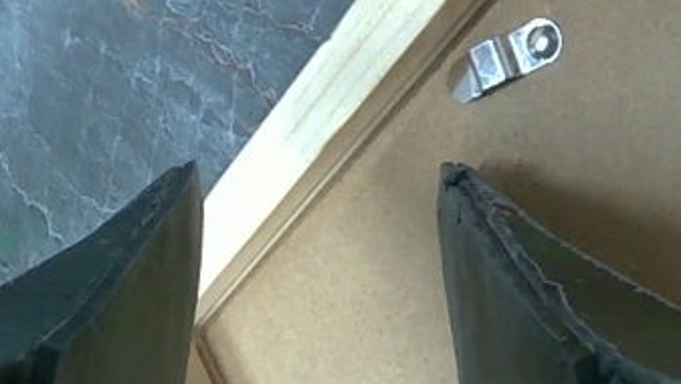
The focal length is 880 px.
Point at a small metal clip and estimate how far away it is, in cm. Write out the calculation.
Pixel: (514, 53)
Opposite edges: (453, 84), (559, 30)
Apparent size = sqrt((559 - 453)**2 + (84 - 30)**2) = 119 px
Actual size ~ 2.1 cm
Distance from the camera = focal length * actual size / apparent size = 880 * 2.1 / 119 = 15.5 cm
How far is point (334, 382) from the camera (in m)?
0.179
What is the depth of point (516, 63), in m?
0.146
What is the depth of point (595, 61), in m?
0.136
